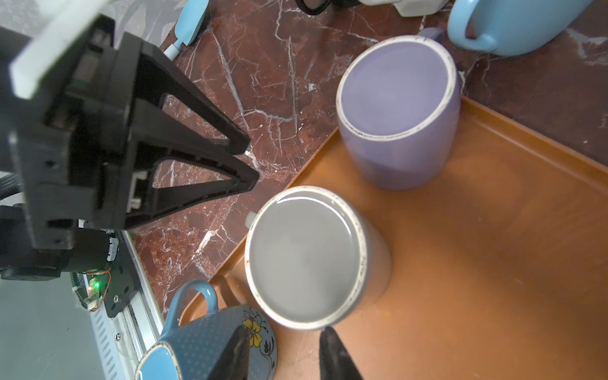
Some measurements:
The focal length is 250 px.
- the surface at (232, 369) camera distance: 3 in.
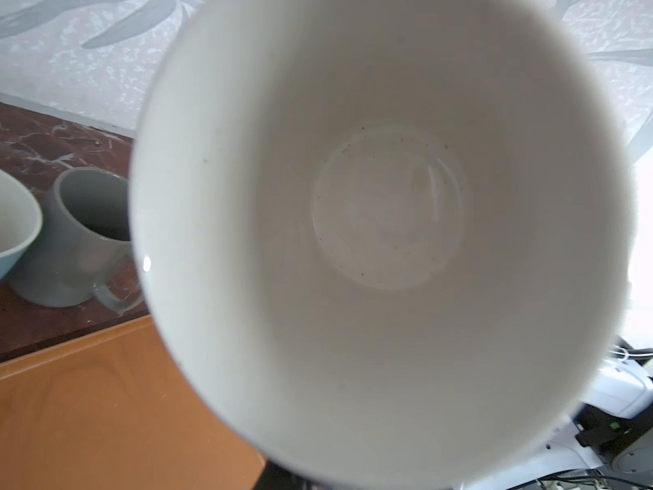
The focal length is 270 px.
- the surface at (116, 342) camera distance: 12 in.
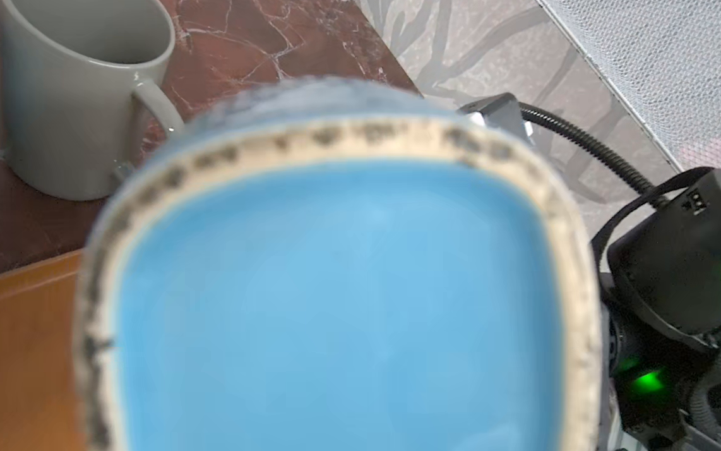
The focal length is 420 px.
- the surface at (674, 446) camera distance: 9 in.
